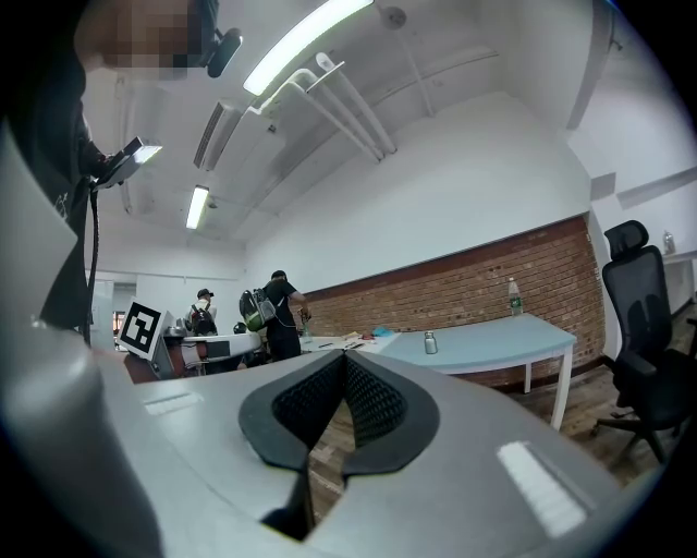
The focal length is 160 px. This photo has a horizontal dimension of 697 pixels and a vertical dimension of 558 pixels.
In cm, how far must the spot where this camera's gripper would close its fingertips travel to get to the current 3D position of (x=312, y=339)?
209.0

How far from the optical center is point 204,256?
10.003ft

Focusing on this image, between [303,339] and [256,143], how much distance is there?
2.231 metres

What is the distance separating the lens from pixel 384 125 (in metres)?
1.496

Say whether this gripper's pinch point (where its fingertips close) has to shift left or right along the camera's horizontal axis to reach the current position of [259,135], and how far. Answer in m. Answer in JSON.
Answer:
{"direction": "left", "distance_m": 0.794}

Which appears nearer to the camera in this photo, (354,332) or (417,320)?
(417,320)

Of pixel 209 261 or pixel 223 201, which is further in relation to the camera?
pixel 209 261

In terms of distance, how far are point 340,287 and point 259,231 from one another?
8.447ft

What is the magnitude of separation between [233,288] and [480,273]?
4431 mm

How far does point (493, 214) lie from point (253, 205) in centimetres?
344.0

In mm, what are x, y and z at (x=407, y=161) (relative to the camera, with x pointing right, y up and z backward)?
(657, 1227, -1481)

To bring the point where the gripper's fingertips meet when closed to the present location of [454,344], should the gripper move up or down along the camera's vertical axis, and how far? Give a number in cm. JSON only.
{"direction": "down", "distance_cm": 38.8}

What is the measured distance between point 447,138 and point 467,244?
44.76 inches

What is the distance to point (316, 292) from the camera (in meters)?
2.364

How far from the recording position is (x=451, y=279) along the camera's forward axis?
4.418 feet

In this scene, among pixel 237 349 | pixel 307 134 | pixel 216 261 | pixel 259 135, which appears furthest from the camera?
pixel 216 261

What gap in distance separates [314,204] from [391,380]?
2.573 metres

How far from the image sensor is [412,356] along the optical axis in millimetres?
930

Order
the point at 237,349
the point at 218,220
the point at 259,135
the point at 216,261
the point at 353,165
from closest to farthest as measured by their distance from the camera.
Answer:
the point at 237,349, the point at 259,135, the point at 353,165, the point at 218,220, the point at 216,261

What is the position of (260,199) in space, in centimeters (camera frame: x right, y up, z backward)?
(-148.6, 135.0, -253.7)

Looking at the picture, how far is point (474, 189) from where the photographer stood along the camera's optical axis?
3.656 ft

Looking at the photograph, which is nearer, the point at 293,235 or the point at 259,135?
the point at 259,135

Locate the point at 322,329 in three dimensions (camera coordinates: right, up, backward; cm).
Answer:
(-32.9, -74.6, -226.8)

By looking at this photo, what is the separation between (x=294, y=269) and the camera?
2.512 m

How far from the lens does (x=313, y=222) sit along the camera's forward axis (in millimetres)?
2301

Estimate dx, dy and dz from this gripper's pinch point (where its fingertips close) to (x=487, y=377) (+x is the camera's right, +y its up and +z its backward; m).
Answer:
(0.707, -0.444, -0.483)

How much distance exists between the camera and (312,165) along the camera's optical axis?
198.7 cm
